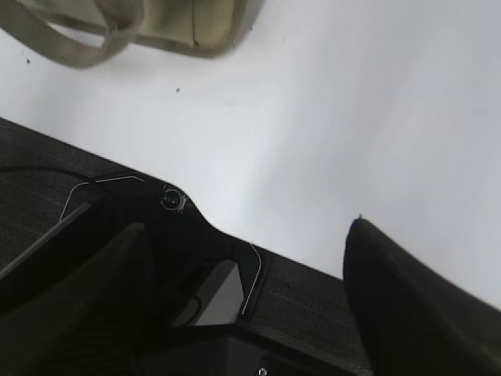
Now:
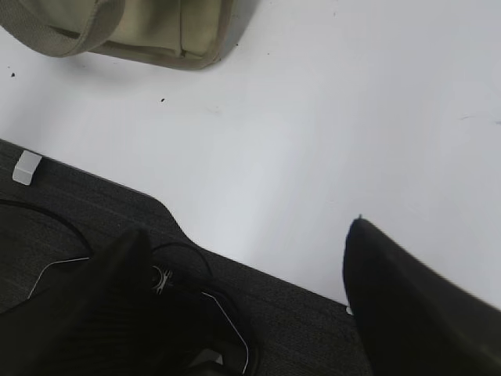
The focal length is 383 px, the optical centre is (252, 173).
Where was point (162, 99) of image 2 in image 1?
[177, 89]
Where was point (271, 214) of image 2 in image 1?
[280, 203]
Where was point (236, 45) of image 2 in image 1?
[250, 28]
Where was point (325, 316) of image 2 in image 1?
hidden
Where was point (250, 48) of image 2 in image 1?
[264, 33]
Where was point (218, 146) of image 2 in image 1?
[233, 138]
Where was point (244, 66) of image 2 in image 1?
[257, 54]
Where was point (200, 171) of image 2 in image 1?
[217, 162]
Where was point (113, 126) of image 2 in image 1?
[134, 116]
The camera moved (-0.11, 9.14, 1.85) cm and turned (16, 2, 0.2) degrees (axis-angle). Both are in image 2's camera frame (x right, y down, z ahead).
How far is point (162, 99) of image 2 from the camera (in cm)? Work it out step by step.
Match in image 1: (177, 89)
Lens distortion: small
Without the rotation = (177, 89) rotated by (-16, -2, -0.2) degrees = (165, 197)
Shift in y = 197 - 99 = 98 px
Pixels from centre = 197 - 173 = 24 px
Depth = (focal length * move down - pixels from centre * move ahead) / shift = (383 * 9.14 - 24 * 1.85) / 98 = (3500.62 - 44.4) / 98 = 3456.22 / 98 = 35.3 cm
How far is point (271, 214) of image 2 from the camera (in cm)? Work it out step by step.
Match in image 1: (280, 203)
Lens distortion: small
Without the rotation = (280, 203) rotated by (-16, -2, -0.2) degrees = (268, 316)
Shift in y = 316 - 214 = 102 px
Pixels from centre = 316 - 173 = 143 px
Depth = (focal length * move down - pixels from centre * move ahead) / shift = (383 * 9.14 - 143 * 1.85) / 102 = (3500.62 - 264.55) / 102 = 3236.07 / 102 = 31.7 cm
